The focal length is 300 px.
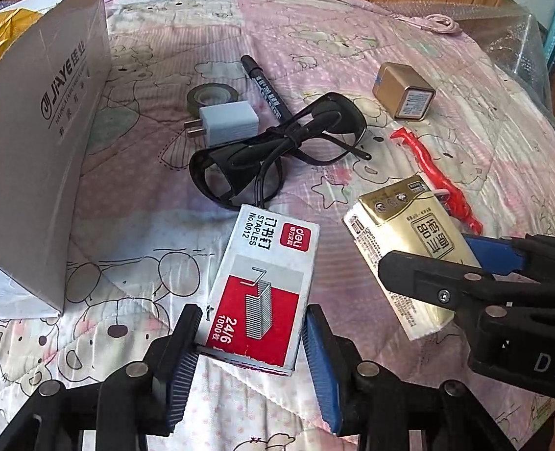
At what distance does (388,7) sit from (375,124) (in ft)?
1.812

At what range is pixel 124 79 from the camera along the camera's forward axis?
0.271 m

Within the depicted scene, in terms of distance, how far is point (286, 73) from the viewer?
0.311m

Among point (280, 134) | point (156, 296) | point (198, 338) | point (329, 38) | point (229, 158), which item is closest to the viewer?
point (198, 338)

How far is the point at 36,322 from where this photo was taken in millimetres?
135

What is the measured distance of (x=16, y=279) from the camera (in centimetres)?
9.8

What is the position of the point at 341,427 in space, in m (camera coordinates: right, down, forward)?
(0.018, 0.052, 0.064)

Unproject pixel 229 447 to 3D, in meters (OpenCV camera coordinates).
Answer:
(-0.022, 0.113, 0.122)

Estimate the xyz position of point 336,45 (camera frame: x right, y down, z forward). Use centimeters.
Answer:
(9.3, -26.8, 38.6)

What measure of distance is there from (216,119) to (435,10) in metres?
0.751

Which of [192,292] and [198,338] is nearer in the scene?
[198,338]

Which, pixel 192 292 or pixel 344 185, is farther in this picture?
pixel 344 185

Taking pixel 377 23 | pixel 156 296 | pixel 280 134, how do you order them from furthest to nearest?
1. pixel 377 23
2. pixel 280 134
3. pixel 156 296

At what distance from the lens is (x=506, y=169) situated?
0.982ft

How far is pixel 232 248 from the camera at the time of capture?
4.84 inches

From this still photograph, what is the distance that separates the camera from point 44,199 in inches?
5.26

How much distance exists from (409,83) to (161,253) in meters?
0.280

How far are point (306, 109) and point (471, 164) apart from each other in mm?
204

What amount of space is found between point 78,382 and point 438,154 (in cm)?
35.7

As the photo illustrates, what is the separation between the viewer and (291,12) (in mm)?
448

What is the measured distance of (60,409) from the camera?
0.051 meters

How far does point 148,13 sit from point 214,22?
137mm

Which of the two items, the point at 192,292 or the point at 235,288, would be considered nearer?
the point at 235,288
